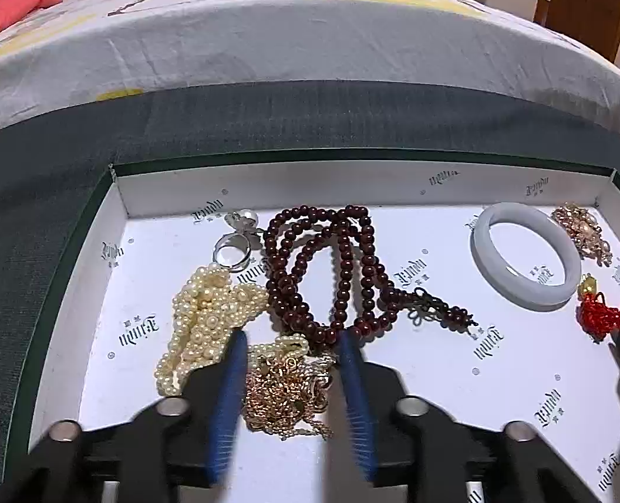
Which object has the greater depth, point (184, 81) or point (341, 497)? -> Point (184, 81)
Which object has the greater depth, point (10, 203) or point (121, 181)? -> Point (10, 203)
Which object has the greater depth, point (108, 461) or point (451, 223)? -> Point (451, 223)
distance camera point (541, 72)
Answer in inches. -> Approx. 14.0 inches
